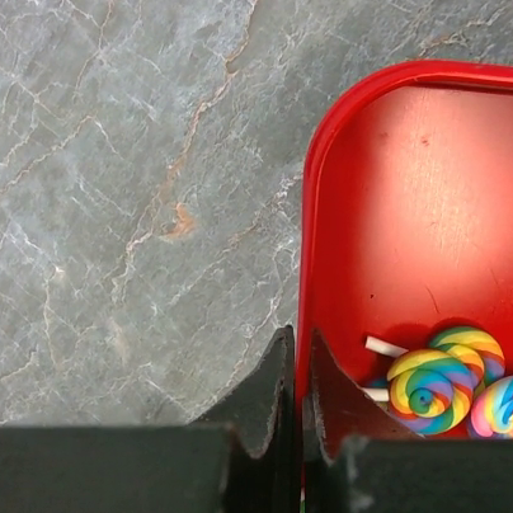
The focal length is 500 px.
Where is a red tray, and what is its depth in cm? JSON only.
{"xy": [489, 197], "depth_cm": 14.5}
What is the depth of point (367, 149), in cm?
14.0
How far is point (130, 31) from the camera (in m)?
0.20
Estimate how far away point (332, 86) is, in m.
0.18
